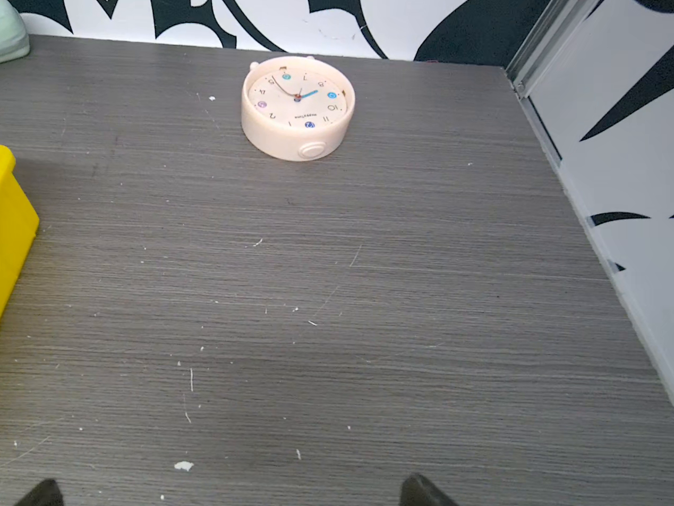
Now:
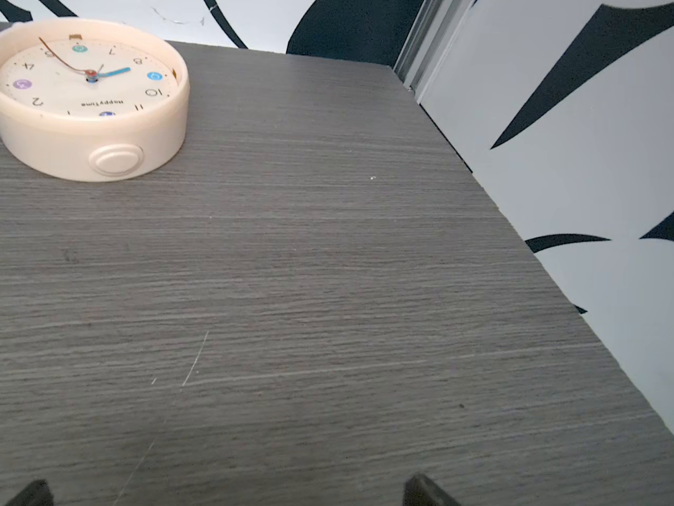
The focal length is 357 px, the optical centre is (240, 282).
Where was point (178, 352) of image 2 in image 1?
[346, 252]
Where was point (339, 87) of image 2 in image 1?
[456, 87]
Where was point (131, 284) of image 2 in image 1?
[321, 218]
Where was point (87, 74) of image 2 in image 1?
[295, 96]
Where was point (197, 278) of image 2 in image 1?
[354, 218]
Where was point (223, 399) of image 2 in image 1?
[369, 275]
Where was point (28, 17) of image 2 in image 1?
[234, 40]
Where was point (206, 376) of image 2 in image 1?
[360, 264]
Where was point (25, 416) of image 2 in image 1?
[284, 269]
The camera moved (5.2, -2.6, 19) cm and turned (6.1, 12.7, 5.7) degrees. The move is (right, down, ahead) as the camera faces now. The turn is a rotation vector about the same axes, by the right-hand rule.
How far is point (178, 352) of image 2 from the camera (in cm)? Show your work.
Match in image 1: (346, 252)
Lens distortion: small
With the camera's turn undone = (346, 252) rotated by (-6.1, -12.7, -5.7) degrees = (262, 285)
Parallax in x = 262 - 178 = 84 px
Pixels from centre = 262 - 240 = 22 px
Depth = (focal length × move right - pixels from centre × move ahead) / parallax = (357 × 5.2 - 22 × 19) / 84 = (1856.4 - 418) / 84 = 1438.4 / 84 = 17.1 cm
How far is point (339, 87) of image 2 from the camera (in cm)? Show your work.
Match in image 1: (456, 87)
Lens distortion: small, but non-square pixels can throw off triangulation
Depth by eye ≈ 36.6 cm
